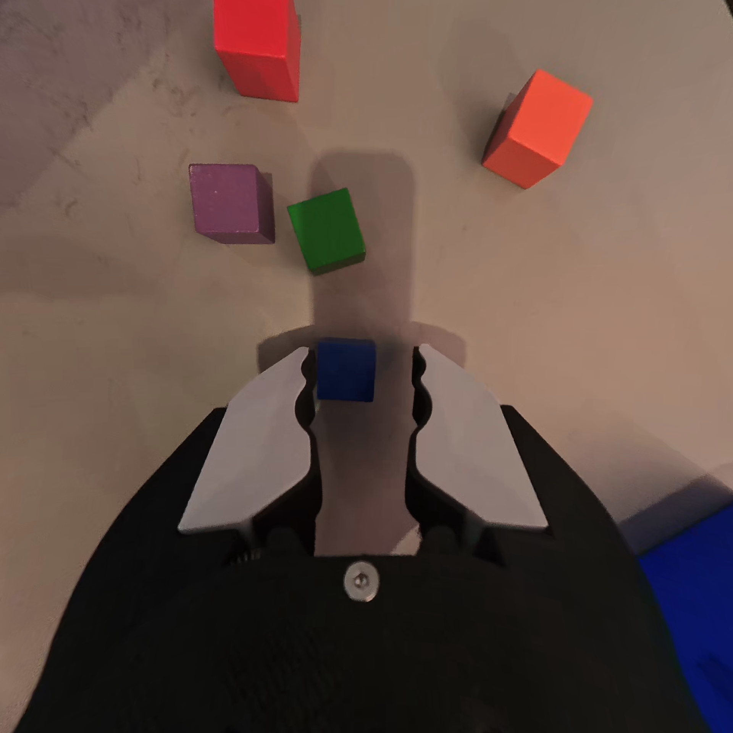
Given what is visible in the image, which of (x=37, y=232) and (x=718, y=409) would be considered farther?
(x=718, y=409)

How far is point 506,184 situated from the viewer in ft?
0.472

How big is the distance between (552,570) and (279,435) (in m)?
0.066

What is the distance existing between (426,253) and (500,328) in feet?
0.176

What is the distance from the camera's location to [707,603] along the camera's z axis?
0.484ft

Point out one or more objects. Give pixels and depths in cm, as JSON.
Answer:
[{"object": "red cube", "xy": [257, 47], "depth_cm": 10.8}, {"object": "orange cube", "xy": [539, 126], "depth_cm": 11.6}, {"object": "purple cube", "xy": [228, 202], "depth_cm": 11.8}, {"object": "green cube", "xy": [325, 230], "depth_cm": 12.1}, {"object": "blue cube", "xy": [346, 370], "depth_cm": 13.5}]

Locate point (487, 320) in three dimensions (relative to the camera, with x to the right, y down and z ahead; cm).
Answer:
(6.1, -2.3, 15.6)

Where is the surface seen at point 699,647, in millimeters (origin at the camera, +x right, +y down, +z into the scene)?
(148, 125, 137)

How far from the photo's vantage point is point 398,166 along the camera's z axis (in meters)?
0.141

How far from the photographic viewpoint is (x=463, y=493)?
2.68 inches

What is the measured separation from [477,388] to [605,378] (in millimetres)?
110

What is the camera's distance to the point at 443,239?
0.148 m

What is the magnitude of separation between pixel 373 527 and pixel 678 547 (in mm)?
173

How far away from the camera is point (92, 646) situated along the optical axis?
4.6 cm

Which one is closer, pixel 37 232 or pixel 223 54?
pixel 223 54

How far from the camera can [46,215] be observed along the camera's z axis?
0.139 metres

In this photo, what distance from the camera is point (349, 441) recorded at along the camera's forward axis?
0.166 m

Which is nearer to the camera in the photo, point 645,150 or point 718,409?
point 645,150
